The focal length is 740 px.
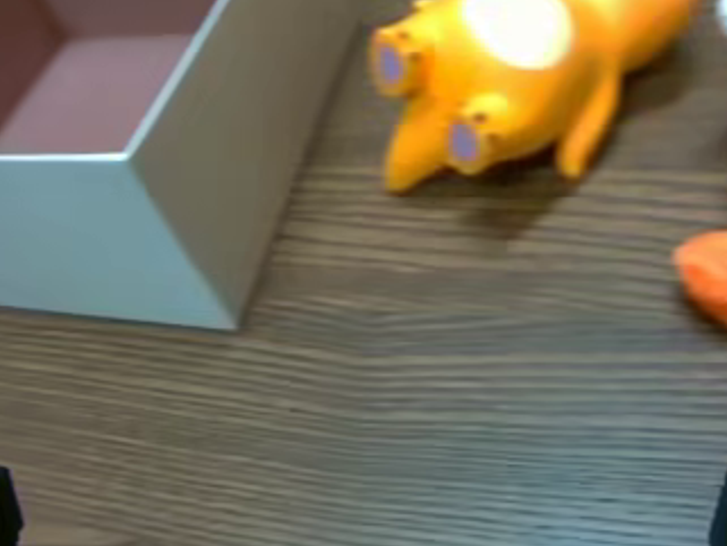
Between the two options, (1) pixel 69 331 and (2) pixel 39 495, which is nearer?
(2) pixel 39 495

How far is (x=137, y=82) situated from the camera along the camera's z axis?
1.289 feet

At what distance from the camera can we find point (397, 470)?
0.757 ft

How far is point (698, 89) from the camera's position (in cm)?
30.1

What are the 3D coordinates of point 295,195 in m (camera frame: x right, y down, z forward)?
(-0.029, -0.033, 0.315)

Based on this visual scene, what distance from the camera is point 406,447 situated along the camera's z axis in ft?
0.77

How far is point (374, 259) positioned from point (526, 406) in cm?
8.3

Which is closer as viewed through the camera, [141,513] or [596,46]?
[141,513]

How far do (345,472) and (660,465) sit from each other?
0.09m

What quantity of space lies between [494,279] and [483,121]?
0.06 m

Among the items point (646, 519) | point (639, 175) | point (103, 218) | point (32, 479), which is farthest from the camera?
point (639, 175)

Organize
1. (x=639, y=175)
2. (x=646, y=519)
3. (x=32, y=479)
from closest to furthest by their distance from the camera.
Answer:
(x=646, y=519) < (x=32, y=479) < (x=639, y=175)

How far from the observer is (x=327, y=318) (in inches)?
10.71

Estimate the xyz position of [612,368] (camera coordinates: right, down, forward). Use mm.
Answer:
(79, 30, 235)

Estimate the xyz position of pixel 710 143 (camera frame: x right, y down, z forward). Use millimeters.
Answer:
(134, -50, 282)

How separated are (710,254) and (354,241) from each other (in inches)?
5.06

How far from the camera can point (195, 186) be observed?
0.790 ft

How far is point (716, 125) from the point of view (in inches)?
11.29

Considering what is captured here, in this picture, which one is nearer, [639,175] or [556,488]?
[556,488]

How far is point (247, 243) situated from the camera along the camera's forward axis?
28.0cm

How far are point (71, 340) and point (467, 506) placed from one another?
0.17 m

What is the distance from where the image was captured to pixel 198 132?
239 mm

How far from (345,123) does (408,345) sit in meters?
0.13
